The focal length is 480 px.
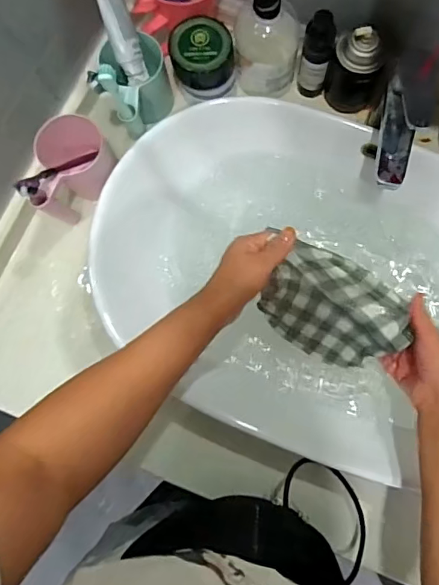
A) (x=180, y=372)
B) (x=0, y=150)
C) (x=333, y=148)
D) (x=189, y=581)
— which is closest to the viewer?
(x=189, y=581)

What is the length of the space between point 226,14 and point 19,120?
0.309 metres

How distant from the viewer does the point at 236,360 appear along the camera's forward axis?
62.5cm

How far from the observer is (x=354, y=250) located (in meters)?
0.636

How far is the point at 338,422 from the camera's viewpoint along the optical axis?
588mm

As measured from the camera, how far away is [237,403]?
0.585 metres

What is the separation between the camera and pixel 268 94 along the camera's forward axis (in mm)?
614

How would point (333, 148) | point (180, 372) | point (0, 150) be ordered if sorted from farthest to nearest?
point (333, 148), point (0, 150), point (180, 372)

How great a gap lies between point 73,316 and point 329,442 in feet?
1.130

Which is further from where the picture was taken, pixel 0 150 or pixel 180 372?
pixel 0 150

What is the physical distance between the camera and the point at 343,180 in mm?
620

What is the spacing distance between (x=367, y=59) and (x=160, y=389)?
0.433 m

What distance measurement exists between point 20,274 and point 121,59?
0.961 feet

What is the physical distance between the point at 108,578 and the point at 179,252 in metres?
0.402

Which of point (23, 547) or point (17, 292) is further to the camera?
point (17, 292)

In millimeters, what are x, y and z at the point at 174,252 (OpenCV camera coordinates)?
(-56, -55, 634)

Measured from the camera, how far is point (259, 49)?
1.815 ft

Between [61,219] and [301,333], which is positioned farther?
[61,219]

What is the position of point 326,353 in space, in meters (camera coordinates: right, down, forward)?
(0.132, 0.072, 0.583)

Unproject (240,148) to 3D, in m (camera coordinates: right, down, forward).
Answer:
(0.029, -0.191, 0.616)

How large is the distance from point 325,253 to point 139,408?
24.8cm

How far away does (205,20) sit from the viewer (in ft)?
1.795

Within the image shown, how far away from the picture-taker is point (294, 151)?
61.5cm
